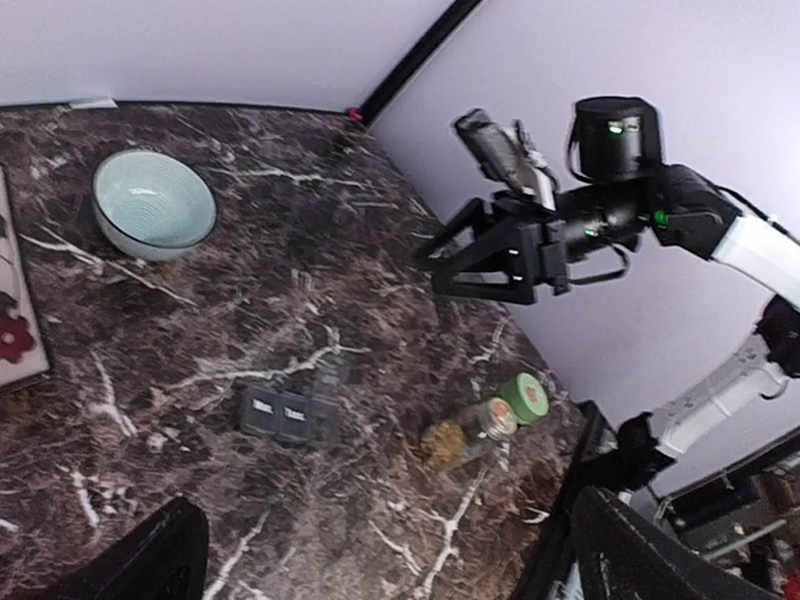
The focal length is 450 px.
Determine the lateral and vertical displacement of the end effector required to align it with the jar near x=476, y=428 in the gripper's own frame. 0.087 m to the right, then 0.207 m down
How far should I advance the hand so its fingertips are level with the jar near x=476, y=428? 0.261 m
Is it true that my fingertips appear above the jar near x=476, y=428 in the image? no
